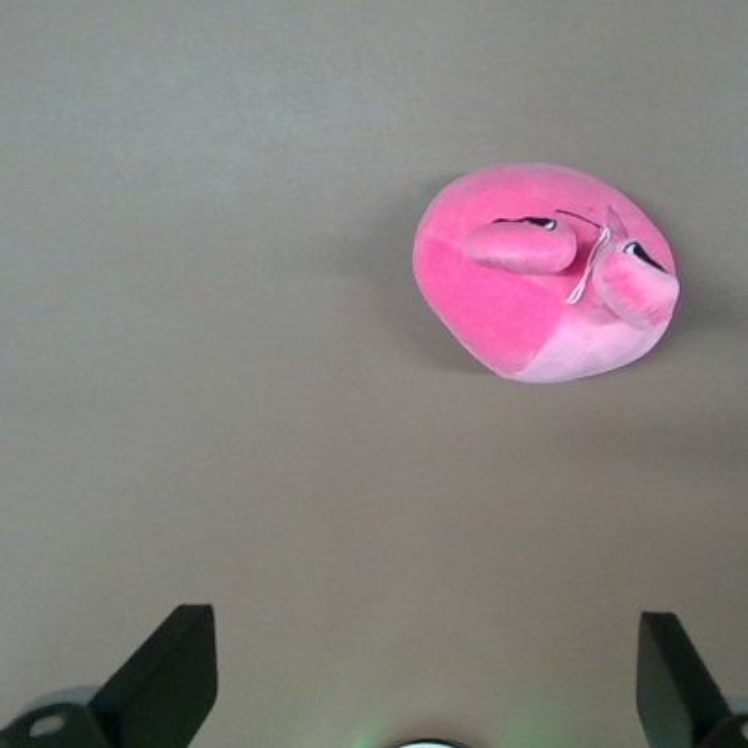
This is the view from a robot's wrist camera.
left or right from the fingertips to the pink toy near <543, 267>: Right.
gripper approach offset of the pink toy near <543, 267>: 238 mm.
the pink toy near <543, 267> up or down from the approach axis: Up.
